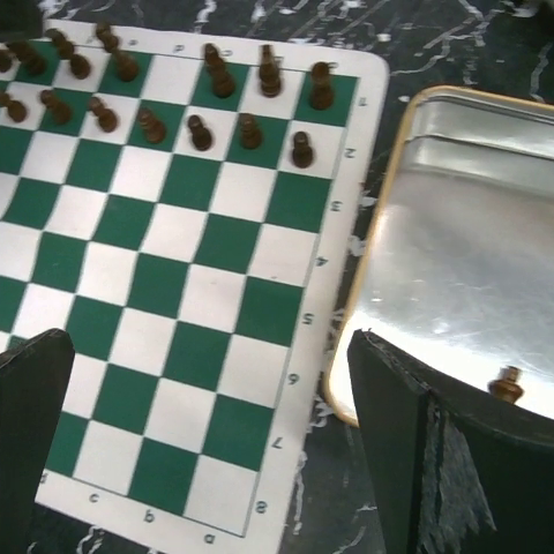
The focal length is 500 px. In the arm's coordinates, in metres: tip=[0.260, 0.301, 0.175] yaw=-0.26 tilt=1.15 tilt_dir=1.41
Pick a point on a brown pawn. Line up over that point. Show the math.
Brown pawn: pixel (57, 106)
Going straight down, the gripper lands at: (273, 379)
Error right in the image ~ -0.147 m
Error up in the image ~ 0.194 m
Image right, in the arm's axes = (cos(yaw), sin(yaw)) = (cos(-0.26), sin(-0.26)) = (0.966, -0.257)
Image up, in the arm's axes = (-sin(yaw), cos(yaw)) = (0.257, 0.966)
Move = error right * image right + error up * image up = -0.147 * (0.966, -0.257) + 0.194 * (0.257, 0.966) = (-0.092, 0.225) m
Target = tip + move = (0.260, 0.301) + (-0.092, 0.225) = (0.168, 0.526) m
Distance to move = sqrt((-0.092)**2 + 0.225**2) = 0.243 m
Lined up before moving (within 0.02 m)? 0.243 >= 0.02, so no
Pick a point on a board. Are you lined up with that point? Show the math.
Board: pixel (162, 248)
Going straight down, the gripper lands at: (273, 379)
Error right in the image ~ -0.069 m
Error up in the image ~ 0.086 m
Image right, in the arm's axes = (cos(yaw), sin(yaw)) = (cos(-0.26), sin(-0.26)) = (0.966, -0.257)
Image up, in the arm's axes = (-sin(yaw), cos(yaw)) = (0.257, 0.966)
Move = error right * image right + error up * image up = -0.069 * (0.966, -0.257) + 0.086 * (0.257, 0.966) = (-0.045, 0.101) m
Target = tip + move = (0.260, 0.301) + (-0.045, 0.101) = (0.215, 0.402) m
Distance to move = sqrt((-0.045)**2 + 0.101**2) = 0.111 m
Lined up (within 0.02 m)? 0.111 >= 0.02, so no
